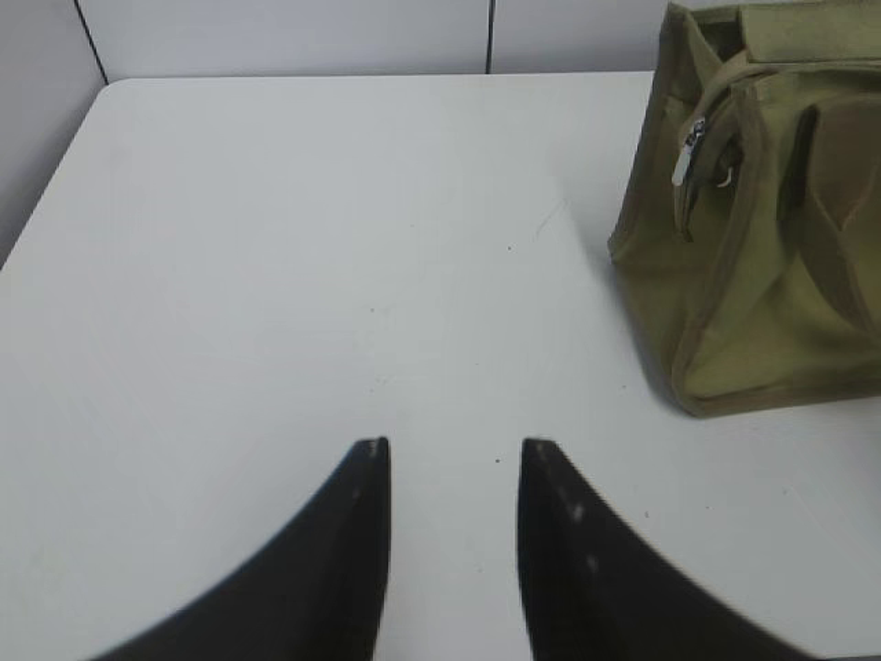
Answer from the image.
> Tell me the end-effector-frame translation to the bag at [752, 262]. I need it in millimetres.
right 166 mm, down 34 mm and forward 261 mm
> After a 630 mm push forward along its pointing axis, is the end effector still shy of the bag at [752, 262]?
no
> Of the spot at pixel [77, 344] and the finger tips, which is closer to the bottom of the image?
the finger tips
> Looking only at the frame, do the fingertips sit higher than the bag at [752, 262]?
no
